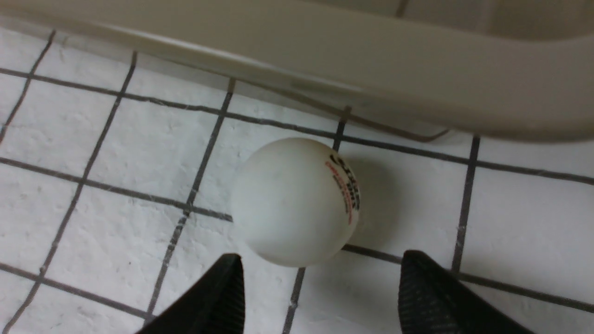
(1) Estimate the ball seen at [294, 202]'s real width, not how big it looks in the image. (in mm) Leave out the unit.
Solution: 37
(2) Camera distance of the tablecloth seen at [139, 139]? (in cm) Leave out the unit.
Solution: 17.0
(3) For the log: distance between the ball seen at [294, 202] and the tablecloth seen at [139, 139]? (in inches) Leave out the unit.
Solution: 3.5
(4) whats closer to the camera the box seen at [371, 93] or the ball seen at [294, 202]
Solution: box
